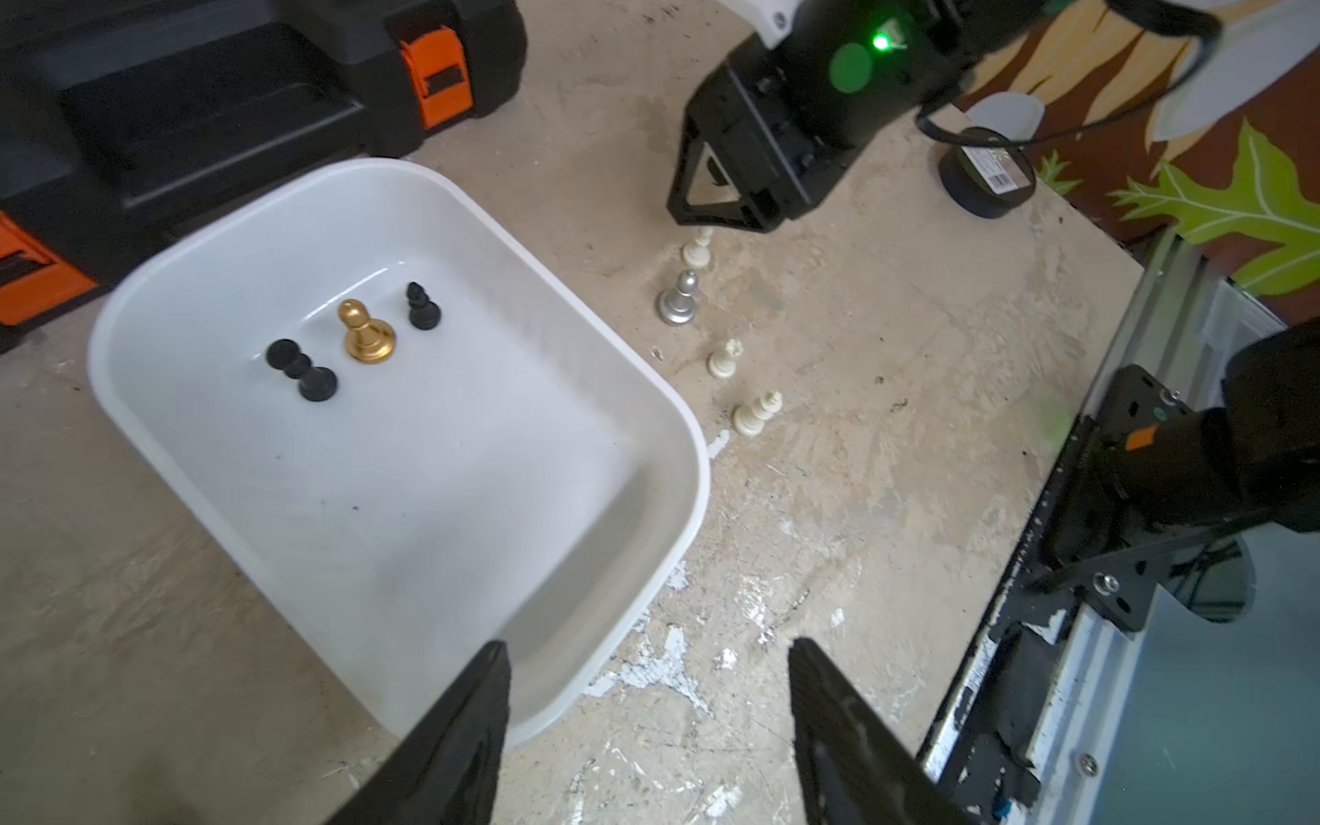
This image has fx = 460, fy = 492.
Prompt: Moving the white storage box at pixel x=664, y=406 toward the black disc: is that a move to the left or to the right in this view?
Response: right

Prompt: If someone slid the black disc over to the white storage box at pixel x=664, y=406, would it travel up or down in the frame?
Response: down

Prompt: To reach the black disc, which is stationary, would the white storage box at pixel x=664, y=406 move closer to the camera or farther from the camera?
Response: farther

